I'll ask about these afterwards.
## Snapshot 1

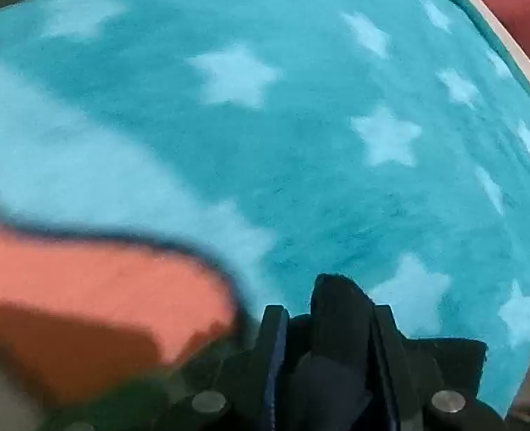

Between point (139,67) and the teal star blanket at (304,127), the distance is 4.4 inches.
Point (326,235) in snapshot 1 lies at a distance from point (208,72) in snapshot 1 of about 4.9 inches.
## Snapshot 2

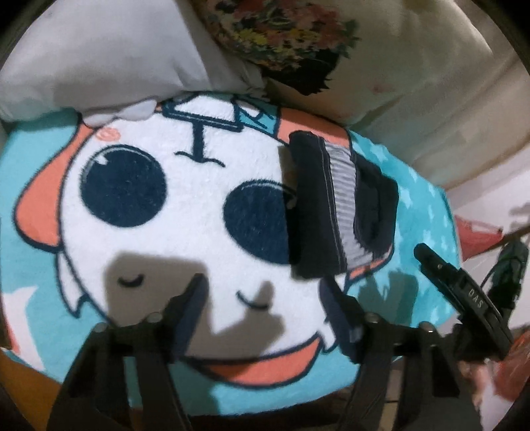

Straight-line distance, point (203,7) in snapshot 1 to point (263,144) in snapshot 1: 4.3 inches.
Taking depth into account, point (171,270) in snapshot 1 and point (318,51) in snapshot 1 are 7.8 inches apart.
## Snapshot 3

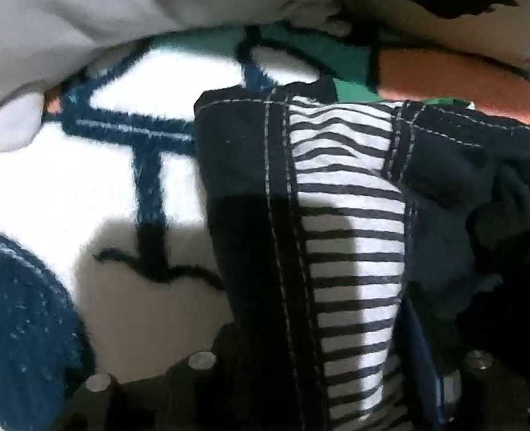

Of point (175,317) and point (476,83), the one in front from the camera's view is point (175,317).
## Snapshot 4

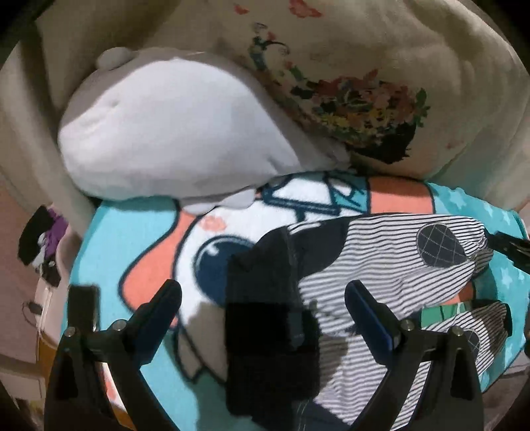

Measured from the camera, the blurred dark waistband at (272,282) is 7.7 inches away.
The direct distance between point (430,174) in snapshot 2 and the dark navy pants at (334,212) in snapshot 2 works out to 21.4 inches.
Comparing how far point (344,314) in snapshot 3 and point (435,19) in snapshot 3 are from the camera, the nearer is point (344,314) in snapshot 3.
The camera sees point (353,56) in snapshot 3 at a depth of 6.8 inches.
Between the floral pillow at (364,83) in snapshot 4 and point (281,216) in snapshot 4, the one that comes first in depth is the floral pillow at (364,83) in snapshot 4.
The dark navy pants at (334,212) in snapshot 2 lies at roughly 7.1 inches from the camera.
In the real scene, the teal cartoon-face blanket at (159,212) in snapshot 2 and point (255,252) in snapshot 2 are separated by 3.8 inches, point to point.
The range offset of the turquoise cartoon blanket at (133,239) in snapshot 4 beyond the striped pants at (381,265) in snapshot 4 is 1.5 inches.
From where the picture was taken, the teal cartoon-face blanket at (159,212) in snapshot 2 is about 6.6 inches away.
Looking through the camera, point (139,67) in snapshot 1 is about 9.3 inches away.
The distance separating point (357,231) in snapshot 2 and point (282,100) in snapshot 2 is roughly 8.9 inches.
